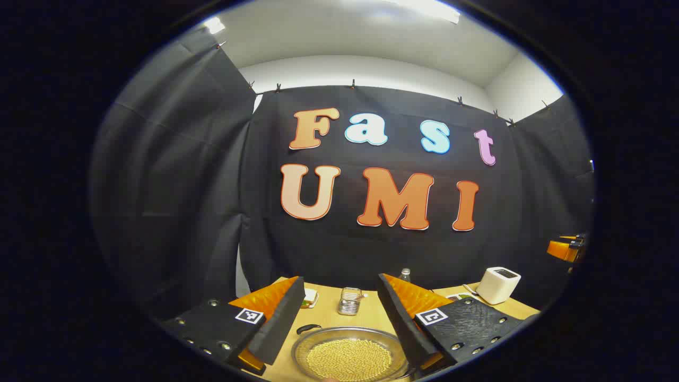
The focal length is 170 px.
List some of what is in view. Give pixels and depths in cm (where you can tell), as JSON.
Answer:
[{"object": "white box-shaped appliance", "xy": [498, 285]}, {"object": "plate", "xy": [310, 297], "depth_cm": 53.9}, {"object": "bottle", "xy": [405, 274], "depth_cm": 53.6}, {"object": "dark handle", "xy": [308, 328]}, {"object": "shallow metal pot", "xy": [350, 356]}, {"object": "small metal basket", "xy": [350, 301], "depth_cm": 51.2}]

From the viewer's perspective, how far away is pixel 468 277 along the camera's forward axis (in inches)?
28.00

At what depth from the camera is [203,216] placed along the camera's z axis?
2.053 ft

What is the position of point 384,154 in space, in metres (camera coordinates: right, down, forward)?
(0.234, -0.232, 0.825)

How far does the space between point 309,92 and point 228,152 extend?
25.08 inches

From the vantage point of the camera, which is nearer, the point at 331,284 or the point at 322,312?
the point at 322,312

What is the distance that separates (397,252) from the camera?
79.5cm

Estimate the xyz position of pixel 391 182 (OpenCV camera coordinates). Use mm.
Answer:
(262, -66, 815)

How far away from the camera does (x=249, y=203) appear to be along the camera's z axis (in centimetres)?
84.8

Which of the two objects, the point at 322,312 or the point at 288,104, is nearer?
the point at 322,312

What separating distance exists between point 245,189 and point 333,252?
61.9cm

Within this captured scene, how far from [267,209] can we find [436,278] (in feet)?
3.519

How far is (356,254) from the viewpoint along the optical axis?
81.9 centimetres

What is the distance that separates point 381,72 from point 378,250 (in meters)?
1.281

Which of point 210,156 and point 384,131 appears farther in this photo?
point 384,131

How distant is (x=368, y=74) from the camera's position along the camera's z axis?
861mm

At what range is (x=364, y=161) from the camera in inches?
32.79

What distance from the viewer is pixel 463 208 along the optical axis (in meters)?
0.752
